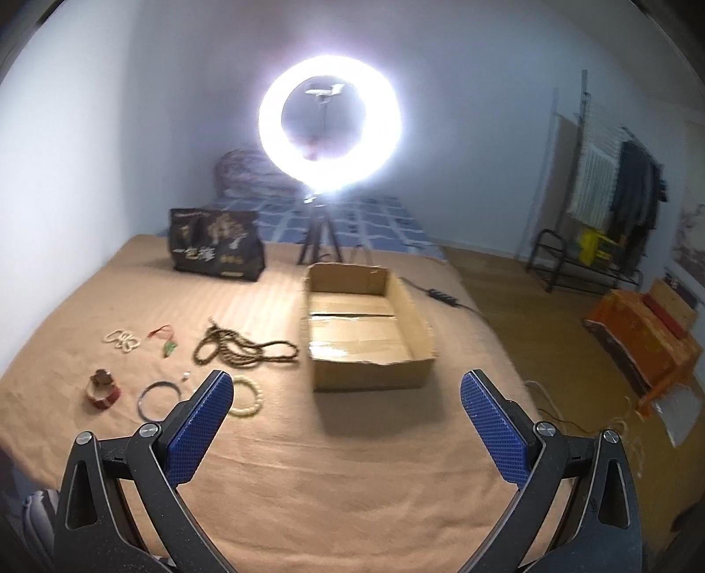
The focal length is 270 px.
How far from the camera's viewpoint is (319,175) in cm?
48.9

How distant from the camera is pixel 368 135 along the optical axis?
0.431 m

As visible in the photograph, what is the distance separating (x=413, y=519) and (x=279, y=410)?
0.206 metres

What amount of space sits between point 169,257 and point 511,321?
4.592ft

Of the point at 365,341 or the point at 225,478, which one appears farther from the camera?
the point at 365,341

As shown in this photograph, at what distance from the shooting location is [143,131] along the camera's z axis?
556 millimetres

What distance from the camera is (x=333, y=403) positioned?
329 mm

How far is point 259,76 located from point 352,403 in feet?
5.656

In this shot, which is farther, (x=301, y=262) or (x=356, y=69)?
(x=301, y=262)

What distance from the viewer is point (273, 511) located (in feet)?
0.647

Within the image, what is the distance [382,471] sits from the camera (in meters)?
0.252

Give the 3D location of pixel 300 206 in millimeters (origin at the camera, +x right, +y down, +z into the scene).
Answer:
(-205, -386, 1158)

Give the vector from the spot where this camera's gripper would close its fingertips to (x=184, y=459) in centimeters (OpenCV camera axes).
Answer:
(-5.3, 1.6, -6.6)

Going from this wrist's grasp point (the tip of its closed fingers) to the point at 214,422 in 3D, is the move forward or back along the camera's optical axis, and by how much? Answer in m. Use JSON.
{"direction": "back", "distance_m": 0.042}

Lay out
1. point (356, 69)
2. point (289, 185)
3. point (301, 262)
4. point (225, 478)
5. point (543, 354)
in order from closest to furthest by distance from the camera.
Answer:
point (225, 478)
point (356, 69)
point (301, 262)
point (543, 354)
point (289, 185)

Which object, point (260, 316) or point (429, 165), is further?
point (429, 165)

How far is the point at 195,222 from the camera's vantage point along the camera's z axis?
515 millimetres

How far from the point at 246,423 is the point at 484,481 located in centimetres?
29.6

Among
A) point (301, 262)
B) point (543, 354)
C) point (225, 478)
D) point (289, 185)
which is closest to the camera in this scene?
point (225, 478)

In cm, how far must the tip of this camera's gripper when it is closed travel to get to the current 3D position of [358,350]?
28.6

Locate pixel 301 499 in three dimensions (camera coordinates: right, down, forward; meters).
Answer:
(-0.046, 0.209, 0.214)

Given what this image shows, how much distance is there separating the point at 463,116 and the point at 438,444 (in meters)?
1.883

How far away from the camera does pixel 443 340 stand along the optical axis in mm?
463

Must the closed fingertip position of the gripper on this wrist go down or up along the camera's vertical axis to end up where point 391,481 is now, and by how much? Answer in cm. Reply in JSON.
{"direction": "down", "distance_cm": 16.9}

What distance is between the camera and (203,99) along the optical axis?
821mm

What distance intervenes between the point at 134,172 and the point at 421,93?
1630 mm

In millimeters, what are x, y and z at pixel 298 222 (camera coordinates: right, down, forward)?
(-177, -256, 958)
